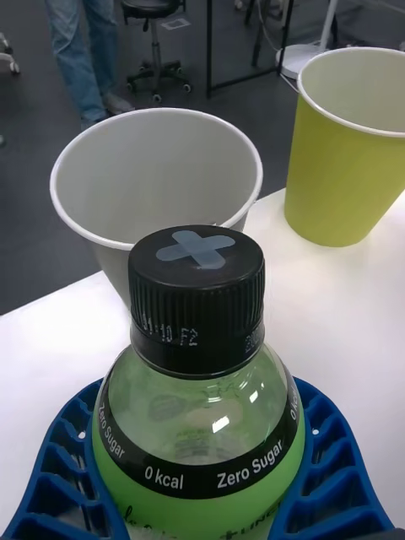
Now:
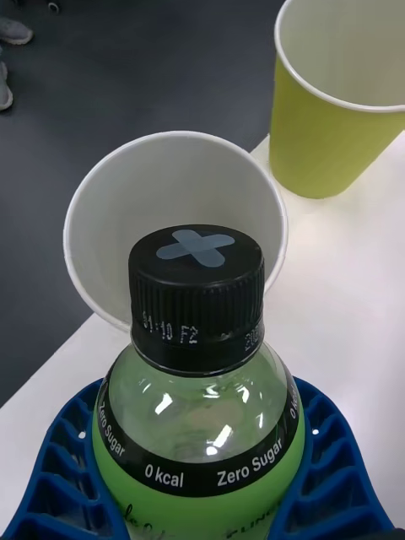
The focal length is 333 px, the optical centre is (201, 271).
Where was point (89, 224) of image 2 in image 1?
[90, 164]
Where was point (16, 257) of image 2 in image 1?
[43, 270]
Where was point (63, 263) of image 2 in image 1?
hidden
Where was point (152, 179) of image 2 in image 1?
[161, 156]
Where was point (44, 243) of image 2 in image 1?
[73, 265]
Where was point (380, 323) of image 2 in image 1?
[359, 377]
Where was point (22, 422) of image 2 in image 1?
out of view
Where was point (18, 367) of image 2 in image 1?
out of view
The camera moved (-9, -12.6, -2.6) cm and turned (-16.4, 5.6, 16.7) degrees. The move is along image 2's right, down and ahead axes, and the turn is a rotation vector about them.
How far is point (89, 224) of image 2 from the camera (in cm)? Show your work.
Match in image 1: (90, 164)
Lens distortion: small
With the camera's turn undone = (90, 164) rotated by (16.4, -5.6, -16.7) degrees = (-12, 89)
Shift in y = 89 - 224 = -135 px
Pixels from centre = 89 - 271 = -182 px
Depth = (focal length * move down - pixels from centre * move ahead) / shift = (333 * (-12.6) - (-182) * (-2.6)) / (-135) = (-4195.8 - 473.2) / (-135) = -4669 / (-135) = 34.6 cm
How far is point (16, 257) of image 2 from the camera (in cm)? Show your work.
Match in image 1: (43, 270)
Lens distortion: small
With the camera's turn undone = (43, 270) rotated by (16.4, -5.6, -16.7) degrees = (-10, 226)
Shift in y = 226 - 257 = -31 px
Pixels from centre = 226 - 271 = -45 px
Depth = (focal length * move down - pixels from centre * move ahead) / shift = (333 * (-12.6) - (-45) * (-2.6)) / (-31) = (-4195.8 - 117) / (-31) = -4312.8 / (-31) = 139.1 cm
